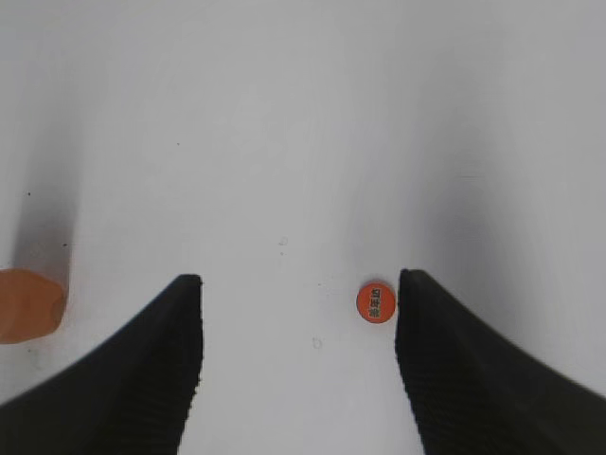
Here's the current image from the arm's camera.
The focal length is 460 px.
Relative to the hand, does the bottle fall on the left or right?
Left
0.4 m forward along the gripper axis — would that still leave it short of the bottle? Return a boolean.
False
